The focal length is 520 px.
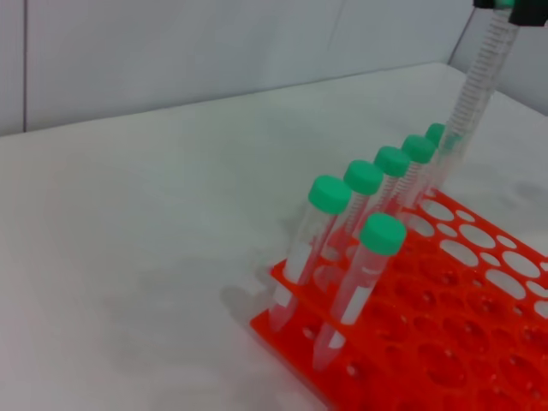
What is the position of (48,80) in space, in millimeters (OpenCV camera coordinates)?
(-177, -102, 425)

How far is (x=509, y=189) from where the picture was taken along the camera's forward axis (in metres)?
0.598

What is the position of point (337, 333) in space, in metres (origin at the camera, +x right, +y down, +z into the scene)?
(0.036, 0.066, 0.275)

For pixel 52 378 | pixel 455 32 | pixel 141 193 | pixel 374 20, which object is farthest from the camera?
pixel 455 32

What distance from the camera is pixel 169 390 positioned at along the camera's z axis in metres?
0.273

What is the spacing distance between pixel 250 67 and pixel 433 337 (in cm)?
39.5

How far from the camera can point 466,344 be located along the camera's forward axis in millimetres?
315

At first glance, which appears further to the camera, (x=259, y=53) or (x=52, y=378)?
(x=259, y=53)

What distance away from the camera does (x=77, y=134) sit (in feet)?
1.428

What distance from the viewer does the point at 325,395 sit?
293 millimetres

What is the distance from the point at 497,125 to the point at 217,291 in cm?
58.2

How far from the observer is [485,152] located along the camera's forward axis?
665mm

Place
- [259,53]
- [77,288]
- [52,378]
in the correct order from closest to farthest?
[52,378]
[77,288]
[259,53]

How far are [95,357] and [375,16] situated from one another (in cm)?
59.8

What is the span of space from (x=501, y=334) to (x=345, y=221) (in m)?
0.124

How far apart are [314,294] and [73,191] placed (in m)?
0.199

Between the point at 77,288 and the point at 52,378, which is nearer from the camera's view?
the point at 52,378

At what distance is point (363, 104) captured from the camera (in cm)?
67.3

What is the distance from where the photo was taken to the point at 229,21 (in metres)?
0.530

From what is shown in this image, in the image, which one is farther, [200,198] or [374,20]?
[374,20]

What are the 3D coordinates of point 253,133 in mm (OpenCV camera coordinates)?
(-15, -75, 525)

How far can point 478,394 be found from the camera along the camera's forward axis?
0.279 metres

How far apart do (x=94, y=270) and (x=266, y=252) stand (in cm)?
12.2
